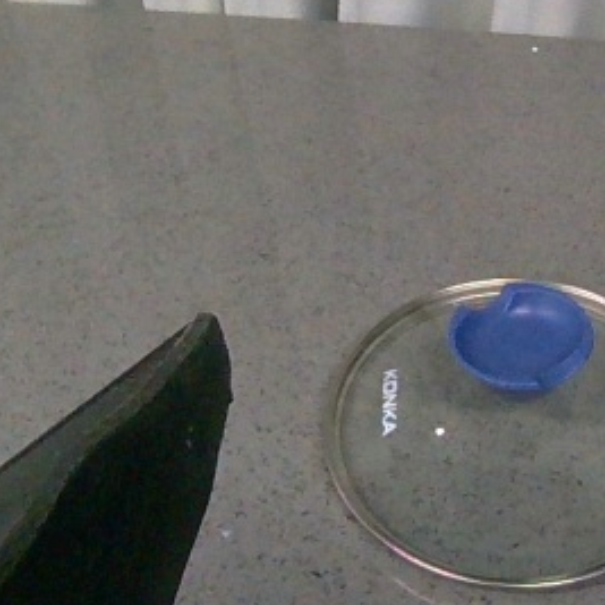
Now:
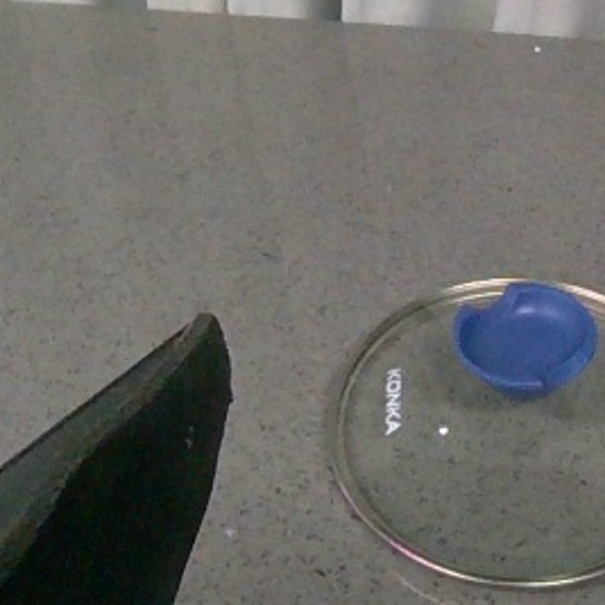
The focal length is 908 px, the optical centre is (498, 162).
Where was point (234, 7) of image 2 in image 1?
[231, 8]
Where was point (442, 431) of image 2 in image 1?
[439, 432]
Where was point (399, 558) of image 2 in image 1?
[396, 559]
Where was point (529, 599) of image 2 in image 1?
[525, 600]
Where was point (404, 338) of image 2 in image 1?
[401, 339]
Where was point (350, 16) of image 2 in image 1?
[346, 16]
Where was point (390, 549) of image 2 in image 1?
[387, 550]
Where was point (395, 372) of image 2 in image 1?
[391, 373]
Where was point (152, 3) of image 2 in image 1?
[149, 3]
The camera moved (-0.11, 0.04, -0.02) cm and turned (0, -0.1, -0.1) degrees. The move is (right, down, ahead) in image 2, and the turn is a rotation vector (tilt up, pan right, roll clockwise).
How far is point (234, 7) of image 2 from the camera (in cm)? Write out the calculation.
Same point in image 1: (231, 8)
Lens distortion: small
Corrected for the turn = (231, 8) rotated by (0, 0.1, 0.1) degrees = (233, 8)
Disparity in x = 233 - 234 = -1 px, too small to triangulate
Estimated depth ≈ 77.1 cm
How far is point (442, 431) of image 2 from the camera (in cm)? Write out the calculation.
Same point in image 1: (439, 432)
Lens distortion: small
Corrected for the turn = (439, 432) rotated by (0, 0.1, 0.1) degrees = (440, 432)
Disparity in x = 440 - 442 = -2 px, too small to triangulate
Estimated depth ≈ 39.7 cm
